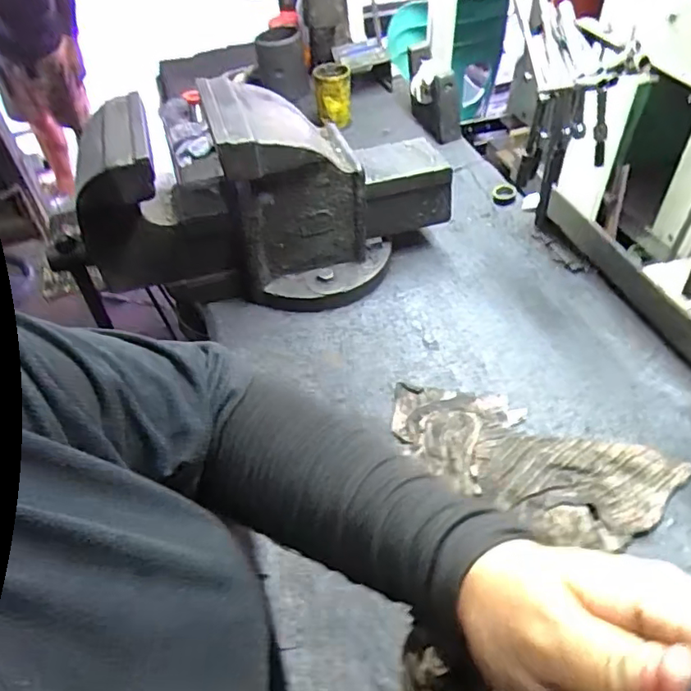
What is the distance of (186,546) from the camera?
0.276 meters

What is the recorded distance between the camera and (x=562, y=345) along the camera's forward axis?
803mm

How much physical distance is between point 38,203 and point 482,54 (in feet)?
6.007

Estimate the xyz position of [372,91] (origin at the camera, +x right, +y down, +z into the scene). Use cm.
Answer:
(6.6, -62.7, 140.9)

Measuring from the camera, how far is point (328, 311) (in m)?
0.854

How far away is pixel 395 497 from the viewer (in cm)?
26.7

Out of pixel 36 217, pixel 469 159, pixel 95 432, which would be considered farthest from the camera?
pixel 36 217

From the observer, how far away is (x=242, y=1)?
1.720 metres

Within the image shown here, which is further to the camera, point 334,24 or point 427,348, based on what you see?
point 334,24

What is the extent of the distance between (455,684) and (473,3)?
72.83 inches

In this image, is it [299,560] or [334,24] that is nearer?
[299,560]

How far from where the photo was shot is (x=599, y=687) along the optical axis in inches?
6.33

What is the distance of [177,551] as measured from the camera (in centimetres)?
26.9

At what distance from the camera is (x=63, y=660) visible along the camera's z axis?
205mm

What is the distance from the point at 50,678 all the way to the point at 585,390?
2.230ft

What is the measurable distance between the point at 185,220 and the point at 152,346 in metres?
0.490

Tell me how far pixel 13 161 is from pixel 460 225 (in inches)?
80.70

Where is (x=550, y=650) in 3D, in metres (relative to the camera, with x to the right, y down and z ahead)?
(0.062, 0.092, 0.172)

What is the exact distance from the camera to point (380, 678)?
520mm

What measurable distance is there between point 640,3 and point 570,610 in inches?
37.42

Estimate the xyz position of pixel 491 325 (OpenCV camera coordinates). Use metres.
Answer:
(0.211, -0.029, 0.827)

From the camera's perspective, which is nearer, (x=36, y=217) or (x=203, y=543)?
(x=203, y=543)

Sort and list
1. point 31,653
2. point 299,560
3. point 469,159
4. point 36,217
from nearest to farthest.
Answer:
1. point 31,653
2. point 299,560
3. point 469,159
4. point 36,217
